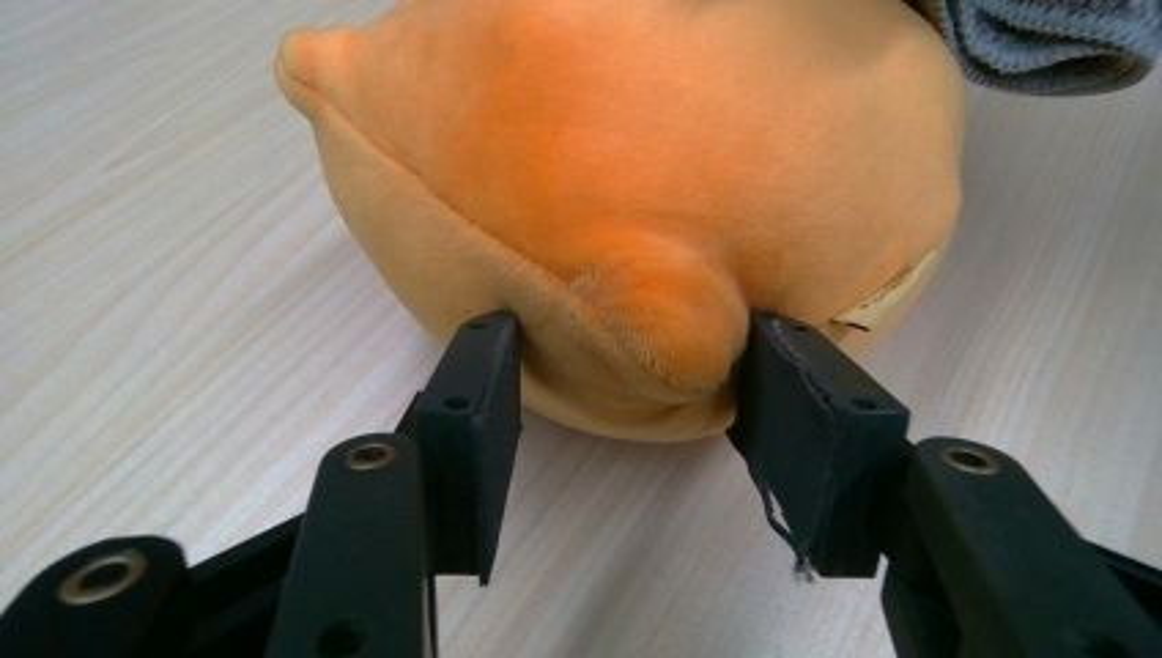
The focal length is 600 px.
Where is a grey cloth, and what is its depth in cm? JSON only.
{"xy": [1034, 47], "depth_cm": 12.1}
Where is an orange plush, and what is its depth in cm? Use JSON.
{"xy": [626, 171], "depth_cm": 10.5}
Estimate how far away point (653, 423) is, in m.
0.103
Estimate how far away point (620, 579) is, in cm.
13.9
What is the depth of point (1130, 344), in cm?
17.0
